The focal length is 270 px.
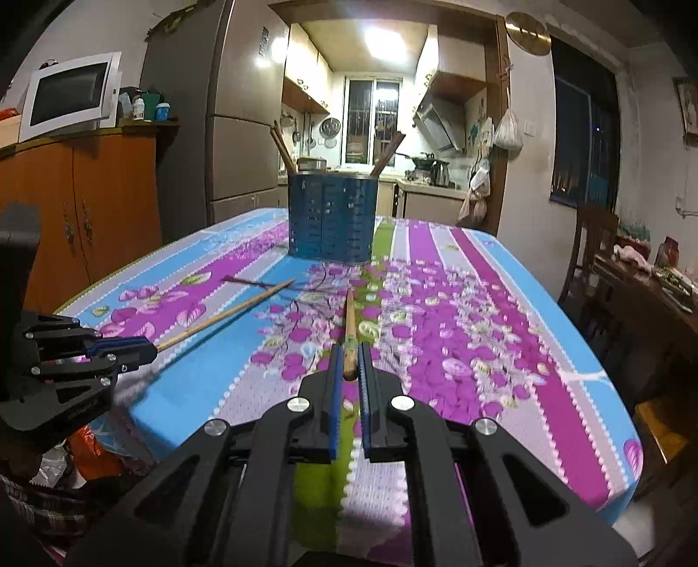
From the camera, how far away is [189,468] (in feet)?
0.16

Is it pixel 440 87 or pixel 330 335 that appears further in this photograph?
pixel 440 87

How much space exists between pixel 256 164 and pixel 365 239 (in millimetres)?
1008

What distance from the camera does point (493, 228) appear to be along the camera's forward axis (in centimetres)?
144.6

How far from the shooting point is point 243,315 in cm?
28.3

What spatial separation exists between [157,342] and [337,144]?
11.992 ft

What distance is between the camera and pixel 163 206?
0.96 metres

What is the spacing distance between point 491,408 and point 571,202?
1.94 metres

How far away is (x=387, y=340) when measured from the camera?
0.847 feet

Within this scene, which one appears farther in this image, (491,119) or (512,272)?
(491,119)

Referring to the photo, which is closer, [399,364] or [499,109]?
[399,364]

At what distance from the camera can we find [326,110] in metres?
2.85

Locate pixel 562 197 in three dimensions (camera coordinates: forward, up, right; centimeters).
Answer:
(130.6, 61.3, 142.3)

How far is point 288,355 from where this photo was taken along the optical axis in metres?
0.23

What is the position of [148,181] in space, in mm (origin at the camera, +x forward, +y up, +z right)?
(778, 428, -809)

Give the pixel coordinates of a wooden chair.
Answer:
(591, 250)

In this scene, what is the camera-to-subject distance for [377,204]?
3113 millimetres

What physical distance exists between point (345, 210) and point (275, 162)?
1.16 m

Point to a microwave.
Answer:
(70, 96)

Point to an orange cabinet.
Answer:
[87,205]
